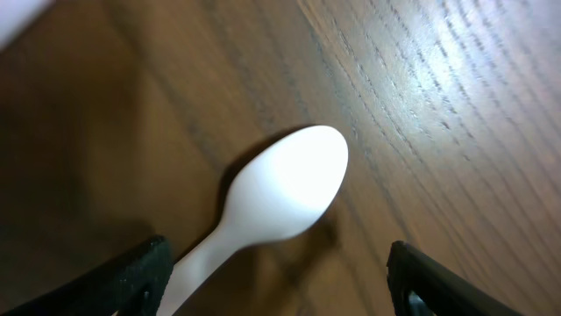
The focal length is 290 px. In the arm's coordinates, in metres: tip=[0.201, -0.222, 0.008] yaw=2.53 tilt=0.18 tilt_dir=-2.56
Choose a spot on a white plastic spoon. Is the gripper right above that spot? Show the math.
White plastic spoon: pixel (283, 190)
Going straight down, the gripper lands at: (274, 234)
Offset right in the picture ≈ 0.003 m
Offset up in the picture ≈ 0.019 m
Picture right, in the arm's axes = (cos(yaw), sin(yaw)) = (cos(2.53), sin(2.53)) = (-0.819, 0.574)
Picture up, in the arm's axes = (-sin(yaw), cos(yaw)) = (-0.574, -0.819)
Move = offset right × picture right + offset up × picture up = 0.003 × (-0.819, 0.574) + 0.019 × (-0.574, -0.819) = (-0.013, -0.014) m
Target = tip + move = (0.201, -0.222) + (-0.013, -0.014) = (0.188, -0.236) m
Distance to move = √((-0.013)² + (-0.014)²) = 0.019 m
Lined up (within 0.02 m)? 0.019 < 0.02, so yes
